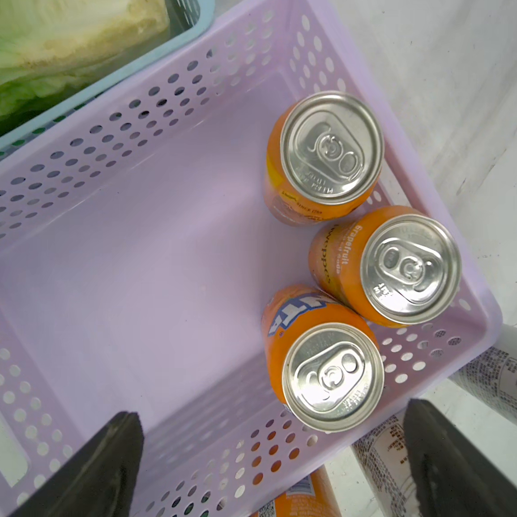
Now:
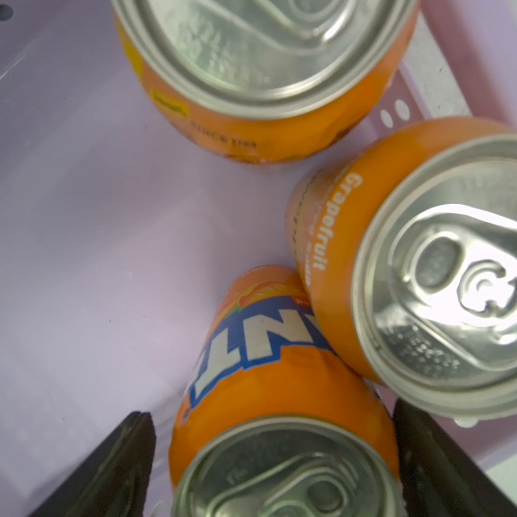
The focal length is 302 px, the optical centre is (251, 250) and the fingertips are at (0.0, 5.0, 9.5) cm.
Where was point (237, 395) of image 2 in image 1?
[304, 317]
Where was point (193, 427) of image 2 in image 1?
[287, 335]
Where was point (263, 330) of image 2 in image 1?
[309, 299]
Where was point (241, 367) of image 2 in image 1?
[308, 310]
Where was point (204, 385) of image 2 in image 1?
[289, 320]
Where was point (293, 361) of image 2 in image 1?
[331, 307]
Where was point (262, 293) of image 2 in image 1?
[302, 291]
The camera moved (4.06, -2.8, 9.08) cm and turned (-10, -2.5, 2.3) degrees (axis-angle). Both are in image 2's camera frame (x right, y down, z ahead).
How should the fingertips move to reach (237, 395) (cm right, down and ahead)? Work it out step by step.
In image 1: (304, 317)
Lens distortion: small
Corrected for the turn = (304, 317) rotated by (10, 2.5, -2.3) degrees = (318, 261)
Shift in y = 261 - 395 = -134 px
Pixels from centre = 261 - 250 = 11 px
Depth = (focal length · move down - pixels from centre · move ahead) / shift = (302 · (-2.8) - 11 · 9.08) / (-134) = (-845.6 - 99.88) / (-134) = -945.48 / (-134) = 7.1 cm
Right of the camera ≈ -0.3 cm
Down from the camera ≈ 3.2 cm
From the fingertips = (right, down, depth) - fingertips = (-0.3, 3.2, 7.1) - (0.0, 5.0, 9.5) = (-0.3, -1.8, -2.4) cm
Would closing now pinch that exact spot? no
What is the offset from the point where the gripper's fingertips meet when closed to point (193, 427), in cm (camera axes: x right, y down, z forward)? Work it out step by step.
In image 1: (287, 335)
Lens distortion: small
Corrected for the turn = (287, 335) rotated by (10, 2.5, -2.3) degrees = (301, 279)
Shift in y = 279 - 427 = -148 px
Pixels from centre = 279 - 250 = 29 px
Depth = (focal length · move down - pixels from centre · move ahead) / shift = (302 · (-2.8) - 29 · 9.08) / (-148) = (-845.6 - 263.32) / (-148) = -1108.92 / (-148) = 7.5 cm
Right of the camera ≈ -1.5 cm
Down from the camera ≈ 4.1 cm
From the fingertips = (right, down, depth) - fingertips = (-1.5, 4.1, 7.5) - (0.0, 5.0, 9.5) = (-1.5, -0.9, -2.0) cm
Would closing now pinch that exact spot? maybe
